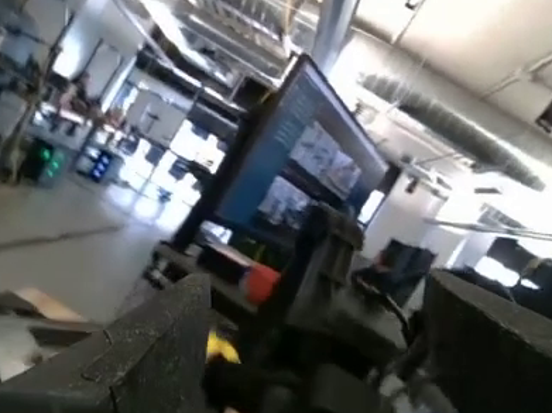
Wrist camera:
### How far is the surface at (291, 238) from where the picture was taken?
A) 8 feet
B) 4 feet
B) 4 feet

### Say whether the surface at (58, 17) is located less than 6.1 feet from the camera that shot this.
A) No
B) Yes
A) No

### Next: the surface at (429, 157) or the surface at (476, 75), which is closer to the camera?
A) the surface at (429, 157)
B) the surface at (476, 75)
B) the surface at (476, 75)

### In this picture, how far from the camera is the surface at (153, 76)?
A) 9 feet
B) 17 feet
B) 17 feet

### Guess how far the surface at (230, 38) is from the lens.
A) 35 feet
B) 16 feet
B) 16 feet

### At what distance from the camera does the surface at (427, 224) appear?
A) 18 feet
B) 38 feet
C) 8 feet
A) 18 feet

